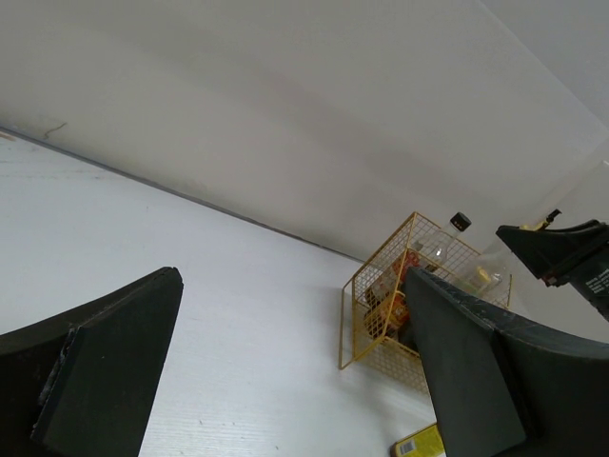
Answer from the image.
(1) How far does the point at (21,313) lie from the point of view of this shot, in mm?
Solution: Measured from the camera, the point at (21,313) is 423 mm away.
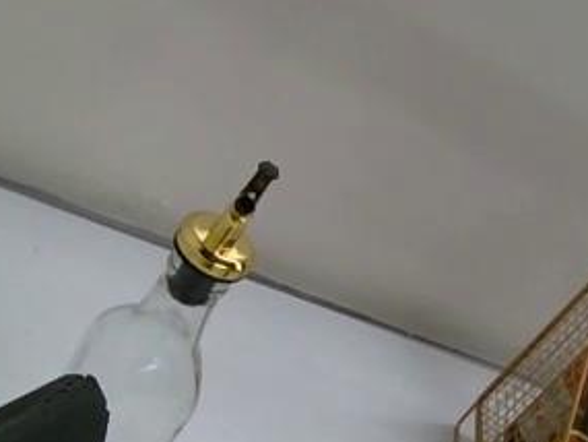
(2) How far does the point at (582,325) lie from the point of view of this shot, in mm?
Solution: Measured from the camera, the point at (582,325) is 725 mm away.
